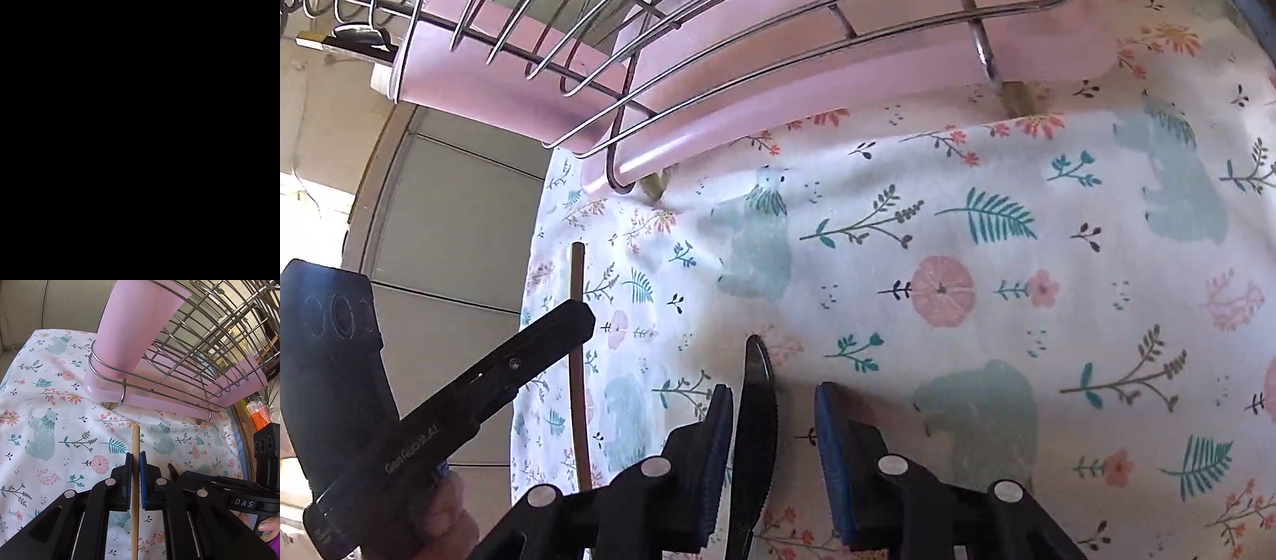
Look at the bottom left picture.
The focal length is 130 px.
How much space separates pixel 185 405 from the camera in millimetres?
201

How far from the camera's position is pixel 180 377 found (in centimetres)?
22.5

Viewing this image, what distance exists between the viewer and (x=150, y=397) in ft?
0.572

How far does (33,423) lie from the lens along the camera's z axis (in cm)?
12.1

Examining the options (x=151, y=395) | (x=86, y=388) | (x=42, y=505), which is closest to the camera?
(x=42, y=505)

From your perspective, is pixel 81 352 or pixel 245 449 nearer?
pixel 81 352

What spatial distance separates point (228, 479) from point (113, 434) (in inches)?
7.35

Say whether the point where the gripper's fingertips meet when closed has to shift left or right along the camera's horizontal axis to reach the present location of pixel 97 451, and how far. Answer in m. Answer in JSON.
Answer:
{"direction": "left", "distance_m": 0.045}

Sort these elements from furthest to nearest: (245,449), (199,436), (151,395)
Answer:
1. (245,449)
2. (199,436)
3. (151,395)

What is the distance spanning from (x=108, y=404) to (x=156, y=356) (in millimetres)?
121

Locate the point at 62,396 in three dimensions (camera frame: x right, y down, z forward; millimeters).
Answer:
(-99, -31, 150)

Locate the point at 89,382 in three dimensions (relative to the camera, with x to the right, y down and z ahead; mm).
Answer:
(-59, -44, 145)

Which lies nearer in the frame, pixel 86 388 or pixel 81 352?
pixel 86 388

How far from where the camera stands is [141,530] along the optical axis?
12.2 cm

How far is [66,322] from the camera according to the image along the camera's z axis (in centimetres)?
55.9

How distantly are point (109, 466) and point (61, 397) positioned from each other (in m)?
0.106

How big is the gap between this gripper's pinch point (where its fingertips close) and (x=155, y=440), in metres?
0.064

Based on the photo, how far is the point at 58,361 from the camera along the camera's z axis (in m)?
0.163

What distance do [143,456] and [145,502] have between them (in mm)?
46

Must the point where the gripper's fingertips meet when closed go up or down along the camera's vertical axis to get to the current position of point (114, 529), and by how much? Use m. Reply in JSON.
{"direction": "down", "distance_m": 0.087}

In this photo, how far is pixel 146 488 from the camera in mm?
78

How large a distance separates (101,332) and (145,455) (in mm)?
122

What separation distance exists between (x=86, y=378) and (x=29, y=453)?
0.369 ft

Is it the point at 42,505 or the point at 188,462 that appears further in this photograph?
the point at 188,462

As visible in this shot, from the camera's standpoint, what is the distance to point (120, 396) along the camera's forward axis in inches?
6.10

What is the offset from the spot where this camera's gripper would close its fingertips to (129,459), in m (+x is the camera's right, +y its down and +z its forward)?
(-0.004, -0.004, -0.022)

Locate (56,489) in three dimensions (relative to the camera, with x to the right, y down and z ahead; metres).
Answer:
(-0.088, 0.074, 0.105)
